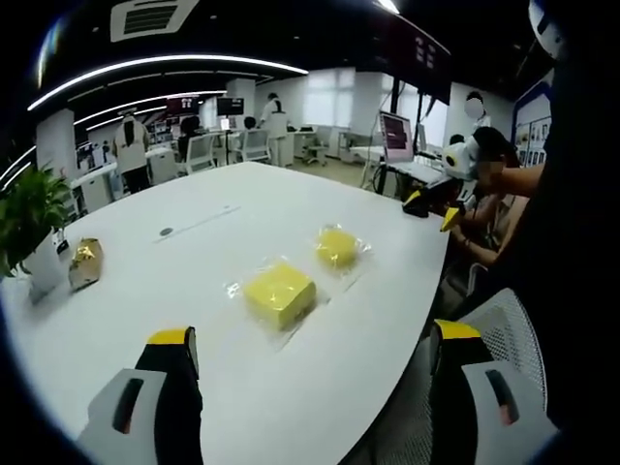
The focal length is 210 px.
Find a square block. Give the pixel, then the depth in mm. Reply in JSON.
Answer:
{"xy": [279, 293], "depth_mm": 275}

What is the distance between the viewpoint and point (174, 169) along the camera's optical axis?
238.0 centimetres

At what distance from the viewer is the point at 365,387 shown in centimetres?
19.3

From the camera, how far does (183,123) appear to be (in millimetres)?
2050

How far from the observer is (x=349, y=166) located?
180.58 inches

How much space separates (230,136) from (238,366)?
3.99 meters

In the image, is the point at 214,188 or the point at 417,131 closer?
the point at 214,188

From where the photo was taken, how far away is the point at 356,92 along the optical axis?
13.271 ft

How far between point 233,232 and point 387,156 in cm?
69.0

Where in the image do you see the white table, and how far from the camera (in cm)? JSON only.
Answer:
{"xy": [194, 252], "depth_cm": 39.6}

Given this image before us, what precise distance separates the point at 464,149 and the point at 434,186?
0.350 ft

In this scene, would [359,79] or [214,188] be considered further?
[359,79]

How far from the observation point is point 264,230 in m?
0.50

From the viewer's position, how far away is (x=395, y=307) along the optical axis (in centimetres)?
30.8

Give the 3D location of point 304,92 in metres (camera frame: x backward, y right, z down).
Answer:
(-4.749, -0.260, -3.899)

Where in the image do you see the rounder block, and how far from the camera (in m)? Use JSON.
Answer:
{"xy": [337, 245], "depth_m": 0.390}

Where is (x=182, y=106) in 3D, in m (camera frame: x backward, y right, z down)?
(-2.270, -2.067, -1.991)

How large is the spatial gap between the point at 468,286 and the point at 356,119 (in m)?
4.65

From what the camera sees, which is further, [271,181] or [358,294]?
[271,181]

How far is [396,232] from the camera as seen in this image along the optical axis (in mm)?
522
